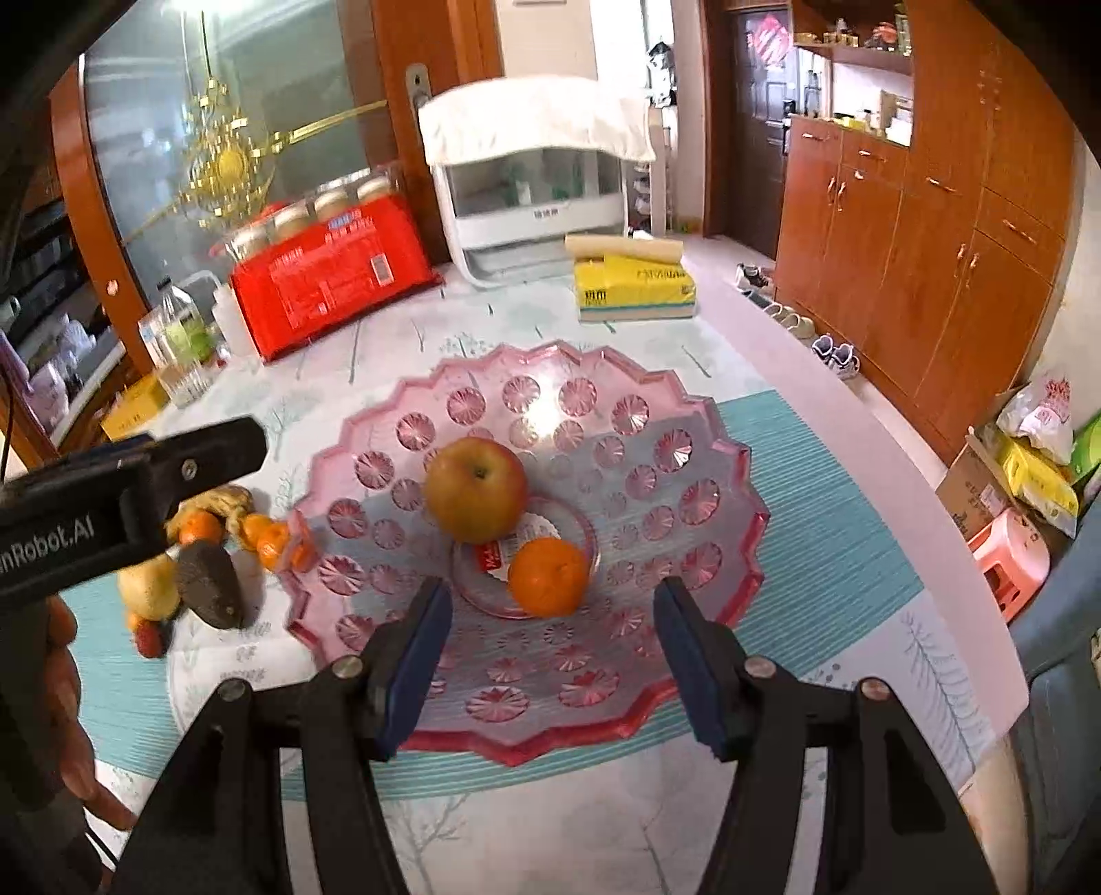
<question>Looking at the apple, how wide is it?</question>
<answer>6.3 centimetres</answer>
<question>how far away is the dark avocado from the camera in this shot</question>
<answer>22.1 centimetres</answer>
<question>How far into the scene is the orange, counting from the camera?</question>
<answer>21.7 centimetres</answer>
